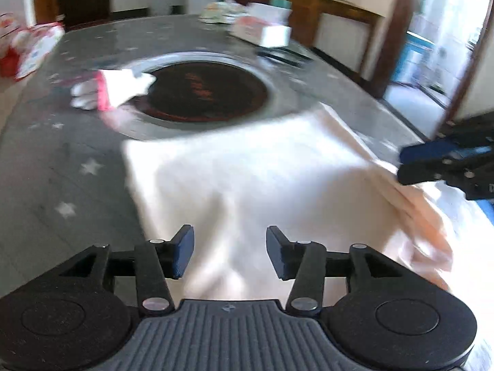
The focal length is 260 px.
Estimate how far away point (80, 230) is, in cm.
19.5
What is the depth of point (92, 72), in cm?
41.7
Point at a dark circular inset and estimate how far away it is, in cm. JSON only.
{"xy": [187, 91], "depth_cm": 38.3}
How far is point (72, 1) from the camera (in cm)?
277.9
